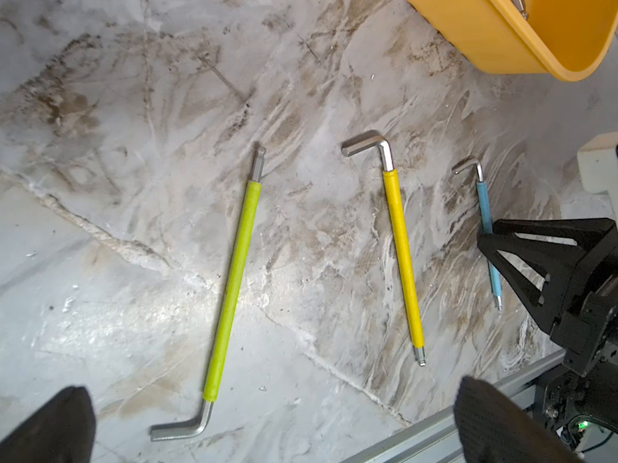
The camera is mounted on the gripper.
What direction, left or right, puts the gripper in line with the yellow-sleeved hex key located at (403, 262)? right
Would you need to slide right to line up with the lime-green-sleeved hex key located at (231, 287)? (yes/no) no
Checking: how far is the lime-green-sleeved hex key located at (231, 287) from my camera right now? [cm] about 21.7 centimetres
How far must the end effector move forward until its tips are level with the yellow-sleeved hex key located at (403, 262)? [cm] about 16.3 centimetres
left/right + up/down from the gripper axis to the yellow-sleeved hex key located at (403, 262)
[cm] right by 9.3 centimetres and down by 8.4 centimetres
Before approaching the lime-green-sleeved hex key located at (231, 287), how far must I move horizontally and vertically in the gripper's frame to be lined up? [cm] left by 2.5 centimetres and down by 5.7 centimetres
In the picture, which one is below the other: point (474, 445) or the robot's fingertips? point (474, 445)
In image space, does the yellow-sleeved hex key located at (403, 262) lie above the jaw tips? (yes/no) yes
